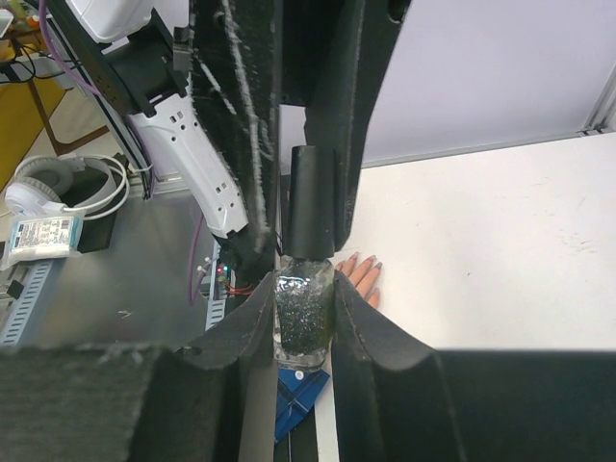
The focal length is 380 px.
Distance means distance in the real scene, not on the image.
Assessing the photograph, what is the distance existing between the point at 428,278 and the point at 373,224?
14.8 cm

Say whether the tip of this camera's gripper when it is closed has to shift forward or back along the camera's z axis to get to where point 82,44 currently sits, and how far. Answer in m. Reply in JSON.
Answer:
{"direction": "forward", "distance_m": 0.219}

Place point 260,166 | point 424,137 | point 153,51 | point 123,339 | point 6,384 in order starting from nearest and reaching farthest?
point 6,384 < point 260,166 < point 153,51 < point 123,339 < point 424,137

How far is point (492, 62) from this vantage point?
72.7cm

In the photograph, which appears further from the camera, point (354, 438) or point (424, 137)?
point (424, 137)

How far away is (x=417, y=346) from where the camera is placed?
0.079 meters

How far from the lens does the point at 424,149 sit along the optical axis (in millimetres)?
879

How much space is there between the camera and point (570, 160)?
29.54 inches

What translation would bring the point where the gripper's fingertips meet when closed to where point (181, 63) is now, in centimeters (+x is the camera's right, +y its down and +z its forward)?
(-14.2, -21.0, 26.7)

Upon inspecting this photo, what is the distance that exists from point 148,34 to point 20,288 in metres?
0.579

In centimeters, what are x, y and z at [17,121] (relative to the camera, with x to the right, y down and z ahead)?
(-179.4, -70.2, 228.7)

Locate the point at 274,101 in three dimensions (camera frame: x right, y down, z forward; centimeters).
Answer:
(-1.1, -4.1, 11.6)

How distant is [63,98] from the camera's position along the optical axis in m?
2.722

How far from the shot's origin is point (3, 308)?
27.06 inches

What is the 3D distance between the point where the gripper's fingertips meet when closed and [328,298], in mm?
33

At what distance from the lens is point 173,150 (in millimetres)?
458

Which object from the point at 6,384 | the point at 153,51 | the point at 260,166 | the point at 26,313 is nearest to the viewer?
the point at 6,384

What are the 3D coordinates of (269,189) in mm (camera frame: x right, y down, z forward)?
(-13, -16, 126)

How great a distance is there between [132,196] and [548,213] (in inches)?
33.55

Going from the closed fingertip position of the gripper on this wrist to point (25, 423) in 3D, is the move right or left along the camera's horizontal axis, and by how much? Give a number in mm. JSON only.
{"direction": "left", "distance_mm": 22}

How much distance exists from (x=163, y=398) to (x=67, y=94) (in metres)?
3.429

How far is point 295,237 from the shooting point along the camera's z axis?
0.121m

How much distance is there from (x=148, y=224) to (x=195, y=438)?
80.7 cm

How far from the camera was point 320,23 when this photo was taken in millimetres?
144

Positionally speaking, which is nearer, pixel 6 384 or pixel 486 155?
pixel 6 384

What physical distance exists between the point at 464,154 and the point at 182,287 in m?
0.633

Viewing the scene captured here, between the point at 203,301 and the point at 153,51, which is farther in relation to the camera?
the point at 203,301
